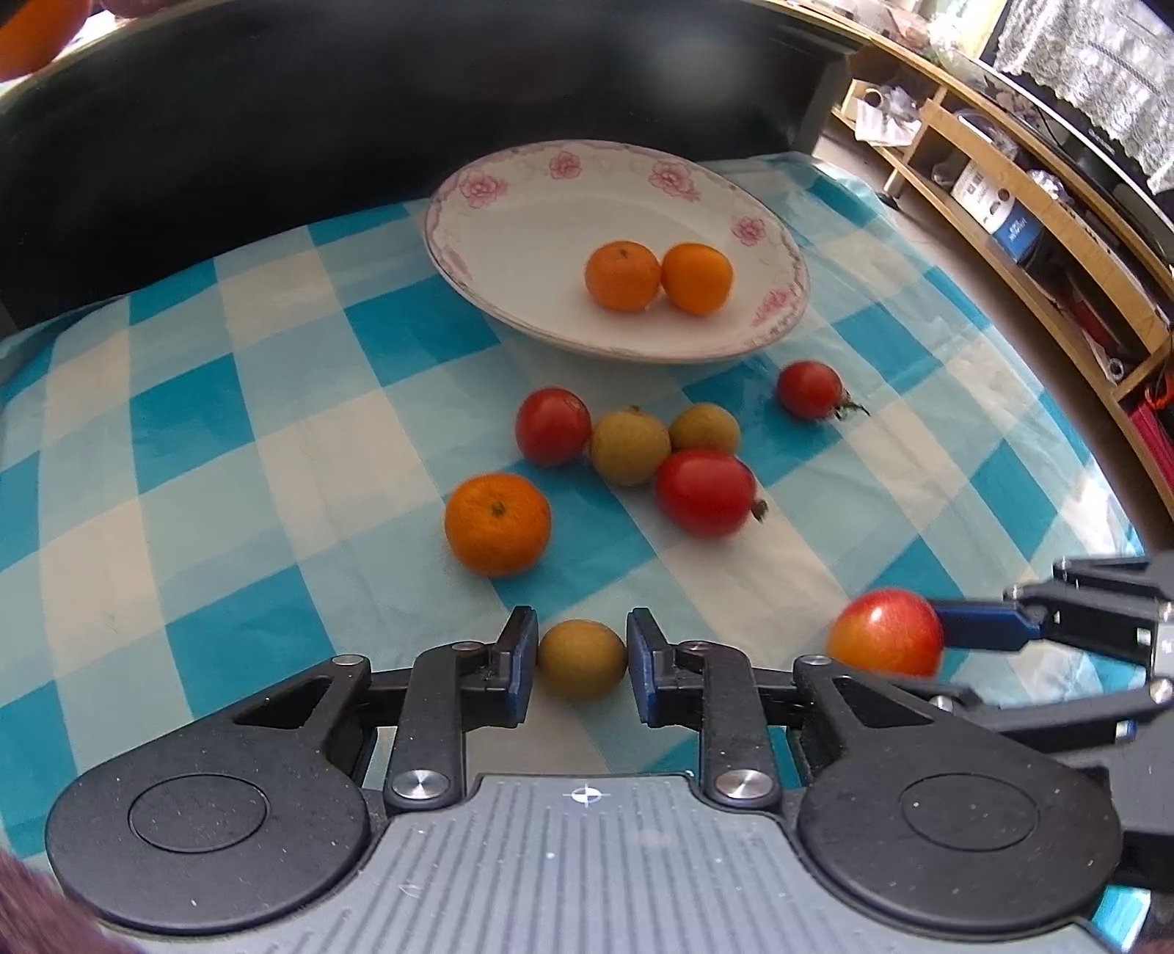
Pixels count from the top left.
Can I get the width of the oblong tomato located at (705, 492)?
~3.4 centimetres
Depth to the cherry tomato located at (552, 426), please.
~18.3 centimetres
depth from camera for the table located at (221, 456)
~17.7 centimetres
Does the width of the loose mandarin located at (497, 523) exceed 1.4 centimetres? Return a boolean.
True
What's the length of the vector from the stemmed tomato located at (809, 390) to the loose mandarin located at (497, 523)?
~14.3 centimetres
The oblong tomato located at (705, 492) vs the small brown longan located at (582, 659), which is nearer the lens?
The small brown longan
